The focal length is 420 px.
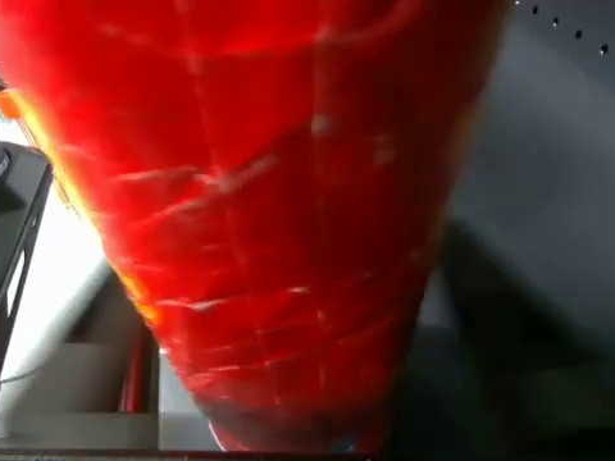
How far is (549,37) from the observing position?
0.34m

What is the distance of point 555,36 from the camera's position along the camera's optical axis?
0.34 meters

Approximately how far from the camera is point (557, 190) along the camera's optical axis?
0.25m

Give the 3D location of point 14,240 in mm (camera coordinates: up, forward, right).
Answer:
(-10, 388, -287)

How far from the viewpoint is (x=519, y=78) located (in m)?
0.32

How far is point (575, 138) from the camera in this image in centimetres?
27.1

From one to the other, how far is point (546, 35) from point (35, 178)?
1.661 feet

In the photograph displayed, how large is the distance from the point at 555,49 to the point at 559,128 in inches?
3.97

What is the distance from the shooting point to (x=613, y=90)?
11.75 inches

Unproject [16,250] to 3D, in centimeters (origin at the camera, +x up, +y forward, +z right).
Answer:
(-1.9, 38.2, -28.2)

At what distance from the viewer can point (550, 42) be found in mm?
343

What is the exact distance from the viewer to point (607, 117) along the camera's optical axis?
0.924ft

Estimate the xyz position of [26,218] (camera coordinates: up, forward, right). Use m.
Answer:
(0.013, 0.410, -0.291)

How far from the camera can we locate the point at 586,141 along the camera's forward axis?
0.881 feet

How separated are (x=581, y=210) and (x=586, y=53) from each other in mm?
146
